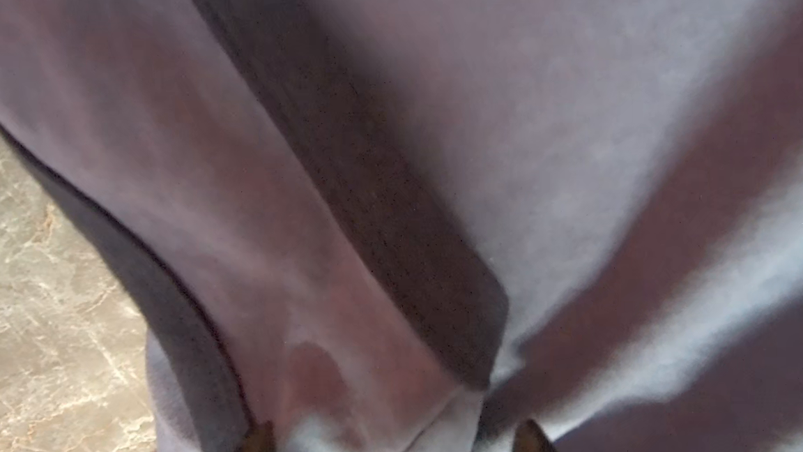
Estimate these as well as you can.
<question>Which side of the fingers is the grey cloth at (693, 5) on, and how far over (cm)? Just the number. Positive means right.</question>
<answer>+5.1</answer>
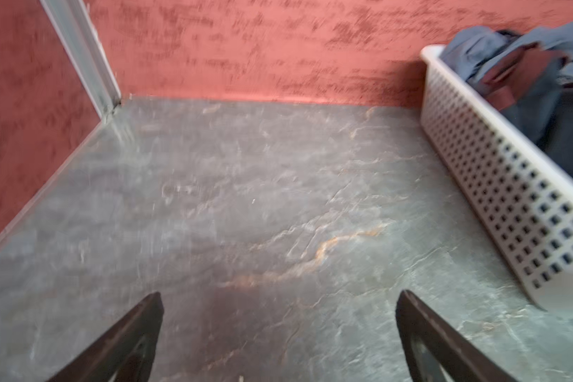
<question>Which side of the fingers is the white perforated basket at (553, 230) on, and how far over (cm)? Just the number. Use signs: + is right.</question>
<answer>+20.5</answer>
